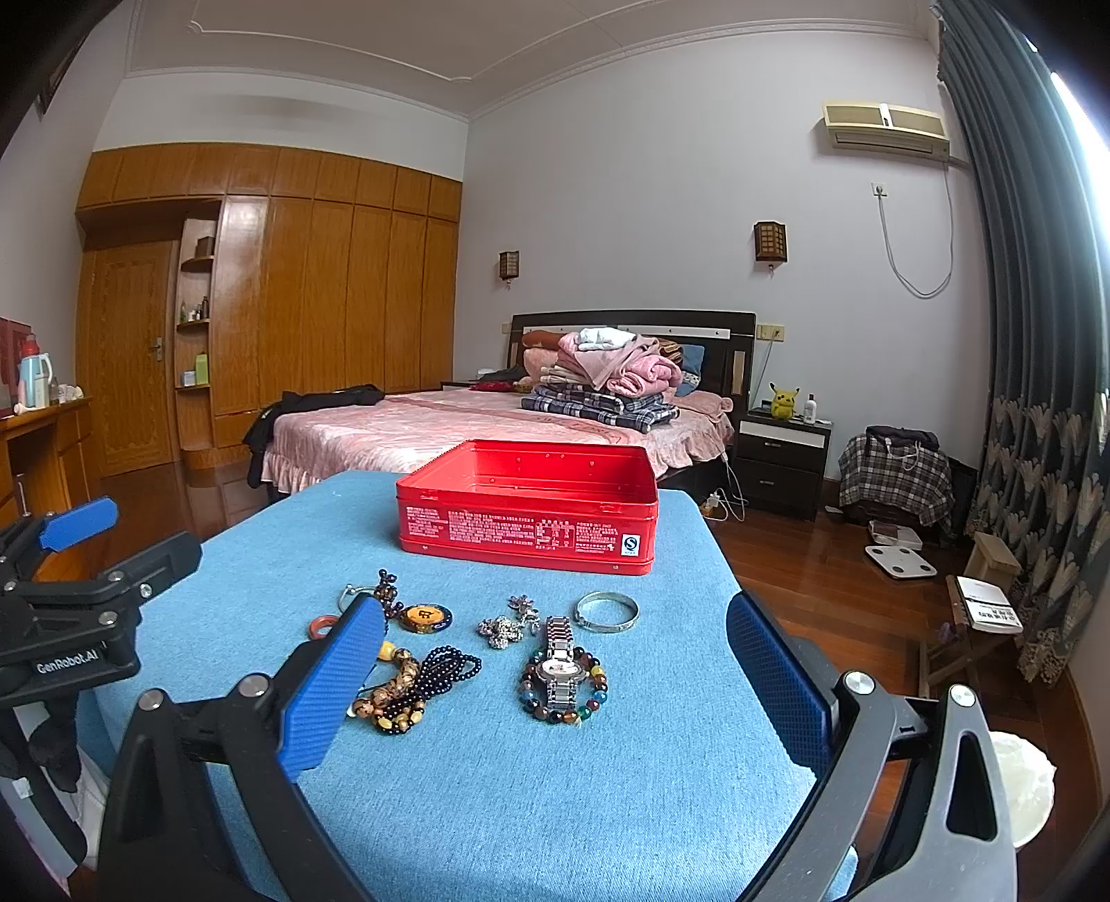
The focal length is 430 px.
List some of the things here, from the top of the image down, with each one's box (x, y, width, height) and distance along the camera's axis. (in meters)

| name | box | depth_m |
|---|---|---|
| bed | [262, 310, 493, 185] | 1.200 |
| yellow plush toy | [769, 383, 31, 37] | 1.877 |
| black nightstand | [733, 411, 99, 109] | 1.872 |
| red metal box | [397, 440, 261, 135] | 0.352 |
| white bathroom scale | [865, 545, 72, 34] | 1.306 |
| silver charm jewelry | [508, 595, 32, 41] | 0.297 |
| silver charm jewelry | [477, 615, 47, 34] | 0.263 |
| silver wristwatch | [536, 617, 51, 93] | 0.225 |
| colorful bead bracelet | [519, 647, 89, 77] | 0.215 |
| brown bead bracelet | [351, 648, 73, 87] | 0.188 |

